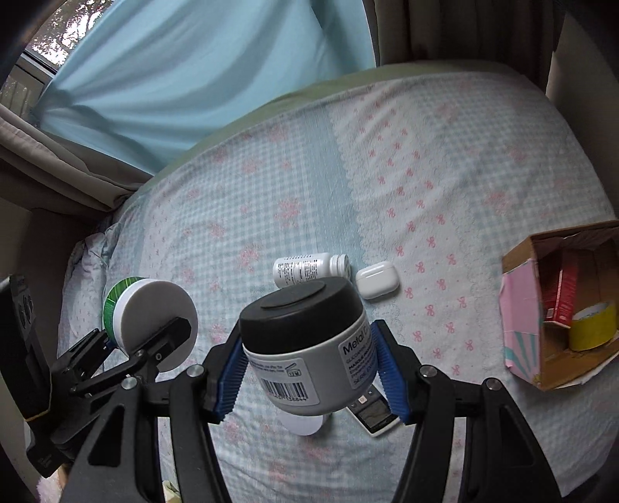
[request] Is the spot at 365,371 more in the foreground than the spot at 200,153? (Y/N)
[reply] Y
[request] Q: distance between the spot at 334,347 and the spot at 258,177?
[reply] about 44.1 centimetres
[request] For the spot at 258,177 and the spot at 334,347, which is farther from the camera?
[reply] the spot at 258,177
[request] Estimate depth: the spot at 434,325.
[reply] about 28.0 centimetres
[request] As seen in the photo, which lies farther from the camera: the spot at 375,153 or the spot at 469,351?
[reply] the spot at 375,153
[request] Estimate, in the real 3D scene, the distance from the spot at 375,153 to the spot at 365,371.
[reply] about 37.7 centimetres
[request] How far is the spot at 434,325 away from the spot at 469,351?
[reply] about 6.6 centimetres
